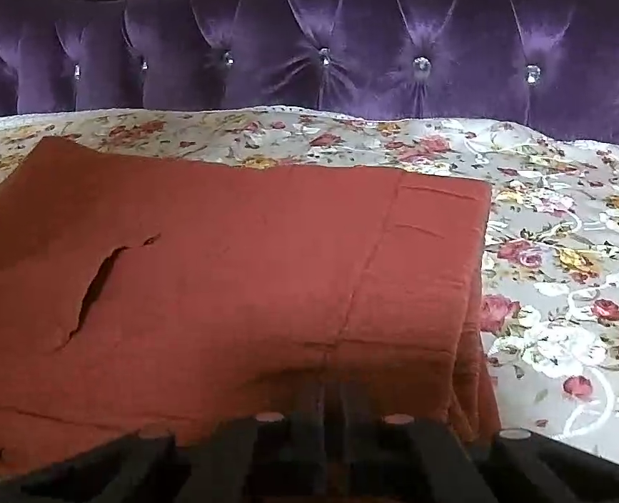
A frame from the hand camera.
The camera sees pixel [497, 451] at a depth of 0.08 metres.
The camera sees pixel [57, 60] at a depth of 0.55 metres.
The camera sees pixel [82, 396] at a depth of 0.16 metres.
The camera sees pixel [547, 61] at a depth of 0.41 metres.
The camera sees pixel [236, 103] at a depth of 0.50 metres.
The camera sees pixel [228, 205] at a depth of 0.24 metres.
